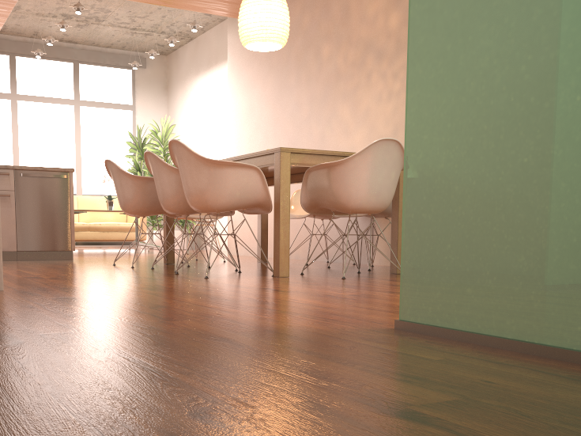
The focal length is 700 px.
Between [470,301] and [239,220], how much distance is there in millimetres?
7004

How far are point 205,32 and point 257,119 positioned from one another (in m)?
3.63

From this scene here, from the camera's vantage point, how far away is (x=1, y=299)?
9.29 feet

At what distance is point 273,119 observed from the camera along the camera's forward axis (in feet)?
26.4

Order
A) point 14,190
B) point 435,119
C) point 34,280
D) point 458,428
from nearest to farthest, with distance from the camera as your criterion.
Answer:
point 458,428
point 435,119
point 34,280
point 14,190

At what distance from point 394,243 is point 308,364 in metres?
3.54

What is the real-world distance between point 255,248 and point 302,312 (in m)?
5.93

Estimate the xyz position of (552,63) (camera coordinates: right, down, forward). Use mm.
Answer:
(584, -337, 1655)

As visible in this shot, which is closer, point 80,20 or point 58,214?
point 58,214

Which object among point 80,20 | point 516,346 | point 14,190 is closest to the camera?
point 516,346

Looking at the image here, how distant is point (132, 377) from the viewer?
132 centimetres

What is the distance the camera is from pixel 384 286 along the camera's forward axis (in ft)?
12.2

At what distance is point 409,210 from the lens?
2.05 metres

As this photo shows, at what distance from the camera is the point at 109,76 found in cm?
1232

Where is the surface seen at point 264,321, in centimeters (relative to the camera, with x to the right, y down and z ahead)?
(-8, 33, 220)

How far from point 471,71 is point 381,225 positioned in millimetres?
4498

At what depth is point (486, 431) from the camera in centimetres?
98

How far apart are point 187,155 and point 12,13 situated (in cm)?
734

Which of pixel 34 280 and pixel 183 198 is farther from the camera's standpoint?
pixel 183 198

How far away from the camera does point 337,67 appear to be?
699 centimetres

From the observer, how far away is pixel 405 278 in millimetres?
2053

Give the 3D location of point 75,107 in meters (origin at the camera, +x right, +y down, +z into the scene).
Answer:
(-3.63, -1.85, 11.99)

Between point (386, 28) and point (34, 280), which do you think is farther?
point (386, 28)
